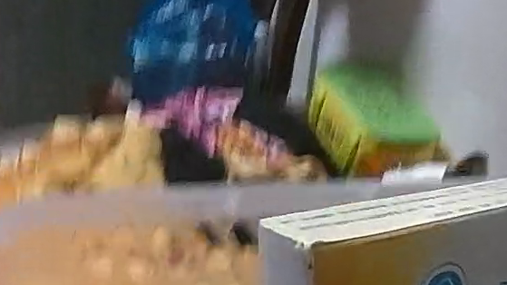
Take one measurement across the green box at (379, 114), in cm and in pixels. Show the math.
Physical size ~ 21.2 cm
Edges: (311, 129), (421, 106)
Size in the image = sqrt((421 - 311)**2 + (129 - 106)**2) = 112 px
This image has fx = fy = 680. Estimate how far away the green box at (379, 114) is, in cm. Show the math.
Depth = focal length * physical size / size in the image = 680 * 21.2 / 112 = 128.7 cm
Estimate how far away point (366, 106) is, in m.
1.21
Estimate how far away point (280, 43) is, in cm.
157.0
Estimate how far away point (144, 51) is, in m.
1.40
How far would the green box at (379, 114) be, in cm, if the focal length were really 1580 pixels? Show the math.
Depth = focal length * physical size / size in the image = 1580 * 21.2 / 112 = 299.1 cm
